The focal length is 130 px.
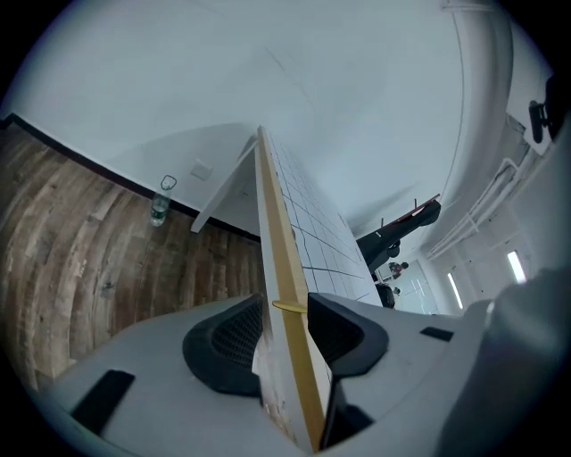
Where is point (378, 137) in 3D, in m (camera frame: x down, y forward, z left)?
(-0.508, 0.585, -0.513)

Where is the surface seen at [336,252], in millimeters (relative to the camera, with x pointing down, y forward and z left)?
(67, 344, -132)

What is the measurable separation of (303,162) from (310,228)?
1.768 feet

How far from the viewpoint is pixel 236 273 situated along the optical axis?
2.926ft

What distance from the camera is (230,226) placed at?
3.170ft

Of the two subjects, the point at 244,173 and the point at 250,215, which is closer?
the point at 244,173

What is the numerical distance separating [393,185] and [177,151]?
1.460 metres

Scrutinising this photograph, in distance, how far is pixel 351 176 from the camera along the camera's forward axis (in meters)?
0.799

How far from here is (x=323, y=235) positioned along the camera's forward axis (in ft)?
1.039

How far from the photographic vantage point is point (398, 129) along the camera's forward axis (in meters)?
0.545

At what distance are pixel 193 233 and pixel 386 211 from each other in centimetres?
175.3

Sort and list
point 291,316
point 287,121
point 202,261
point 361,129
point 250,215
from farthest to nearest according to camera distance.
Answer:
point 250,215 > point 202,261 > point 361,129 > point 287,121 > point 291,316

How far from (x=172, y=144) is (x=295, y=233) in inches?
27.15

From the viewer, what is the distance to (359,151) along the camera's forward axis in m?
0.656

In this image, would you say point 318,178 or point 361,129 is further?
point 318,178

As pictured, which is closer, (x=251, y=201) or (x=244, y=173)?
(x=244, y=173)

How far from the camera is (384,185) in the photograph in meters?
0.915

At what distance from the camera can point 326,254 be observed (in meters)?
0.261

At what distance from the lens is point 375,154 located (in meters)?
0.683

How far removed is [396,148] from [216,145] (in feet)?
3.413

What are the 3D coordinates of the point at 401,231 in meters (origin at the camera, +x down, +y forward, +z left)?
(0.040, 1.018, -1.041)

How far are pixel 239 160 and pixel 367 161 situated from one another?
0.736 m

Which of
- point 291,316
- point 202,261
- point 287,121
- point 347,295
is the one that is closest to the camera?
point 291,316
